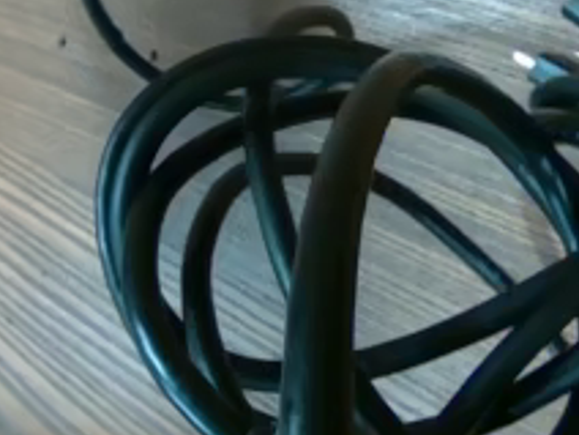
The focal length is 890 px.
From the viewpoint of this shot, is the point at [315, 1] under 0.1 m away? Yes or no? No.
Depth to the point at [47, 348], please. 0.399 m.
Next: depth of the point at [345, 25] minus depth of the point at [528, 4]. The gap is 0.038 m.
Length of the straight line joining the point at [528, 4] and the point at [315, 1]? It comes to 0.072 m.
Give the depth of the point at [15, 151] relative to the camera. About 0.390 m from the camera.
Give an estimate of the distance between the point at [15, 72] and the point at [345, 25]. Roughly 0.175 m.
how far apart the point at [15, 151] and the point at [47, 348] Roughly 0.087 m.
